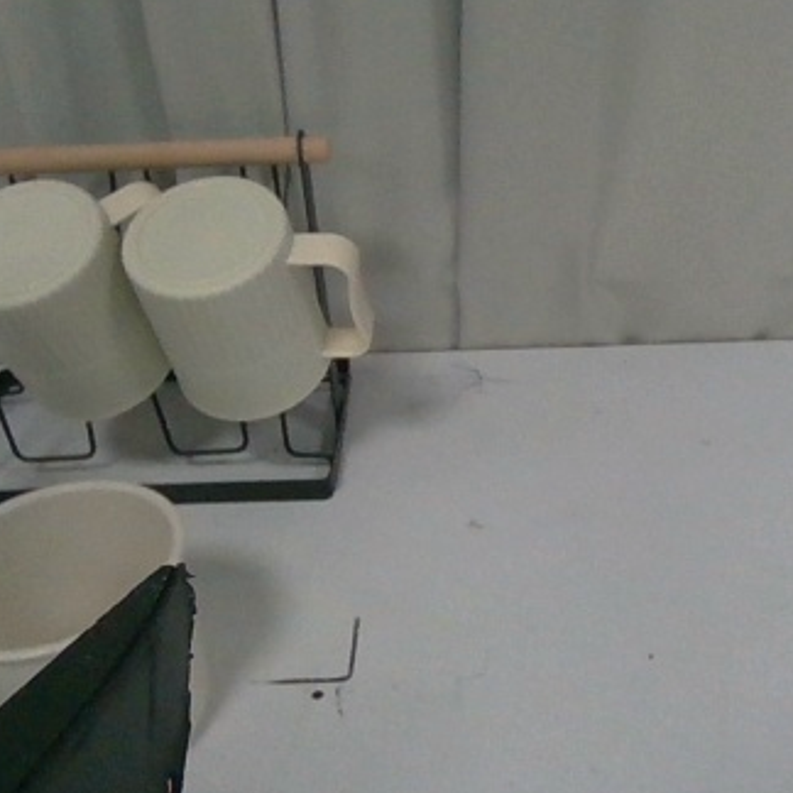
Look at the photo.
How big is the sideways gap from the hand to the cup @ (x=216, y=265), and which way? Answer in cm. A rough figure will do.
Left 12 centimetres
Along the approach direction, how far is the cup @ (x=216, y=265) past the fingertips? Answer in cm. A rough figure will do.
Roughly 31 centimetres
